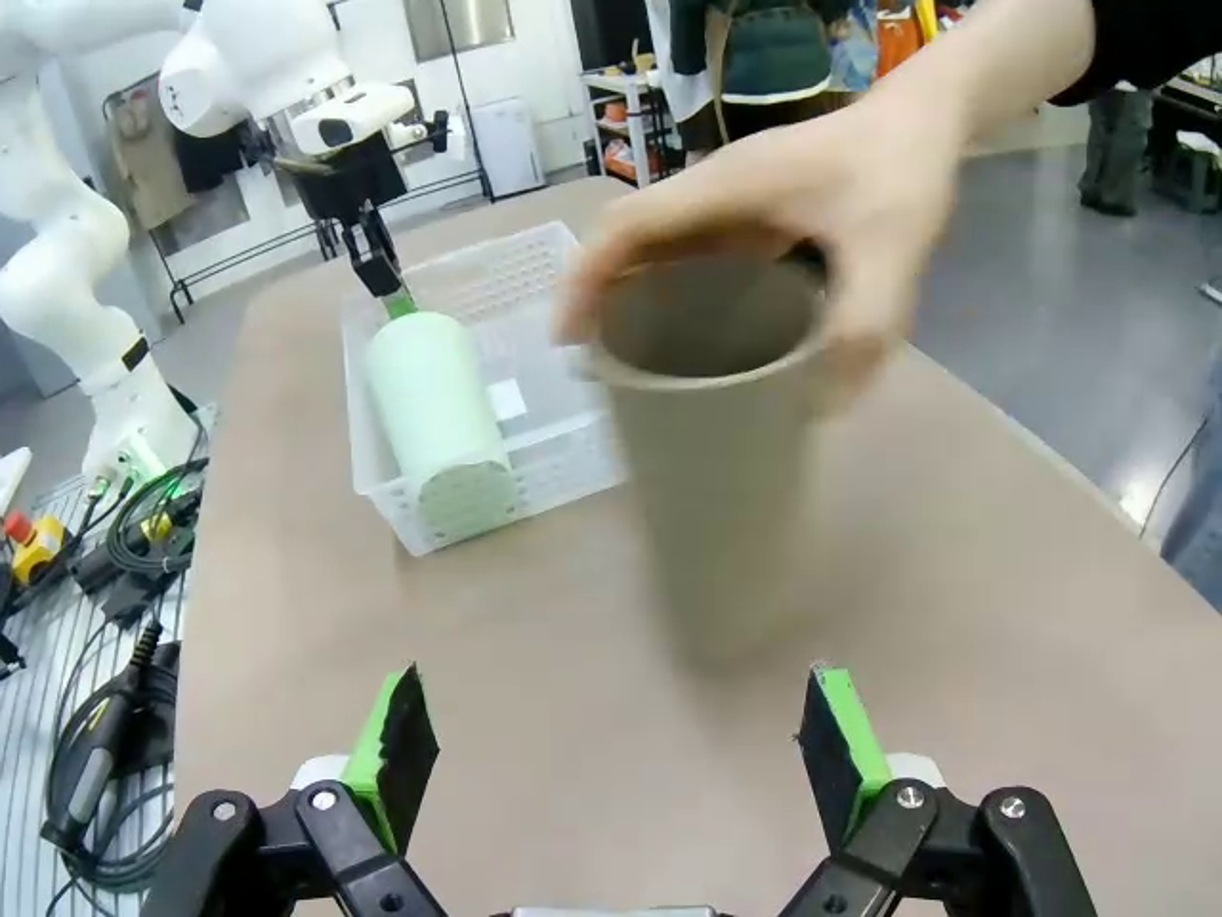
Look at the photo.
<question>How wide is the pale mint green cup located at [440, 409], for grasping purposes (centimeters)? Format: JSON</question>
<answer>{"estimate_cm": 7.0}</answer>
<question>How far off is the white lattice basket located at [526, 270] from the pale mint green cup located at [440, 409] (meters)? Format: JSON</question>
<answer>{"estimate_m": 0.243}</answer>
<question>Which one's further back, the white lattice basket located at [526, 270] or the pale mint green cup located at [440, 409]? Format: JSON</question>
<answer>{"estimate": "white lattice basket"}</answer>
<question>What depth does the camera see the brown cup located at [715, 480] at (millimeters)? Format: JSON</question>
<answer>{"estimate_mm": 230}</answer>
